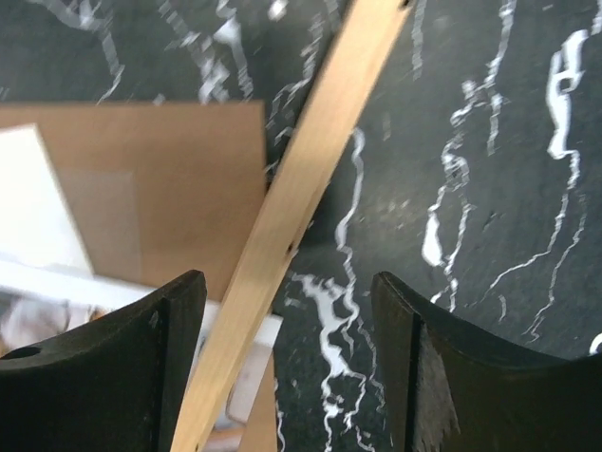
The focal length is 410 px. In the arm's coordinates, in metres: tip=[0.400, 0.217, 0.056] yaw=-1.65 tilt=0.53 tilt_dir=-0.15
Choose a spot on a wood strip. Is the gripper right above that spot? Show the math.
Wood strip: at (269, 235)
Spot straight below the gripper: (285, 245)
Gap right in the image ≈ -0.007 m
Gap up in the image ≈ 0.005 m
Image right, in the arm's axes = (cos(yaw), sin(yaw)) = (cos(-1.65), sin(-1.65)) = (-0.079, -0.997)
Image up, in the arm's axes = (-sin(yaw), cos(yaw)) = (0.997, -0.079)
Move = gap right × image right + gap up × image up = -0.007 × (-0.079, -0.997) + 0.005 × (0.997, -0.079) = (0.006, 0.007) m
Goal = tip + move = (0.400, 0.217) + (0.006, 0.007) = (0.406, 0.224) m
Length of the move = √(0.006² + 0.007²) = 0.009 m
Lined up (within 0.02 m)? 0.009 < 0.02, so yes
